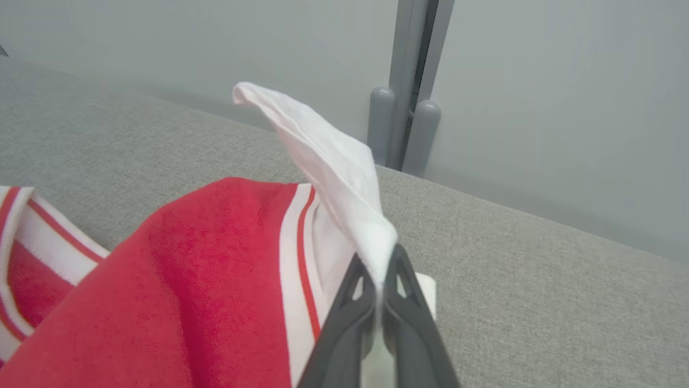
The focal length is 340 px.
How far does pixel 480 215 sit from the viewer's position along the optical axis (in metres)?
0.203

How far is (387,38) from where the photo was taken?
0.477 meters

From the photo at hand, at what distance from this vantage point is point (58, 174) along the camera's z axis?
0.694 ft

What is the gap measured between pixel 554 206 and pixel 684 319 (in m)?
0.431

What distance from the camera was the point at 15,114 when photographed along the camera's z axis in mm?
254

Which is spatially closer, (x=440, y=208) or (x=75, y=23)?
(x=440, y=208)

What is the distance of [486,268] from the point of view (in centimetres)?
17.6

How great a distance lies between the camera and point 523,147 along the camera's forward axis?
50.0 cm

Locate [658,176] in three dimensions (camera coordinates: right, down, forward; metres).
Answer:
(0.442, -0.026, 0.436)

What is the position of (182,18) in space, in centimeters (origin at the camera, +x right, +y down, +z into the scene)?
(-26.4, -28.6, 59.2)

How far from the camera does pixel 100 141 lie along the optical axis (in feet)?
0.768

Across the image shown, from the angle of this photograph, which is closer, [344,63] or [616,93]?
[616,93]

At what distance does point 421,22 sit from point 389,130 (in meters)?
0.170

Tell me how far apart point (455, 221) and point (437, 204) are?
0.053 feet

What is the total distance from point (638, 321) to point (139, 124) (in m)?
0.328

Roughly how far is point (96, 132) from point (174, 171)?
0.238 ft

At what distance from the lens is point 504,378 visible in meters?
0.138

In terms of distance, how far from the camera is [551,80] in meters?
0.418

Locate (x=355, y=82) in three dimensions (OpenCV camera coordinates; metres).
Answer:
(0.017, -0.175, 0.548)

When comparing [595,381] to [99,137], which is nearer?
[595,381]

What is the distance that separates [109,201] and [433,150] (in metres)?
0.477

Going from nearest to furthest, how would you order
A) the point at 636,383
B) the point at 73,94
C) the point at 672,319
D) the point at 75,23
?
the point at 636,383 < the point at 672,319 < the point at 73,94 < the point at 75,23

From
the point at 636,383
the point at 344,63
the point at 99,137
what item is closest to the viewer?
the point at 636,383
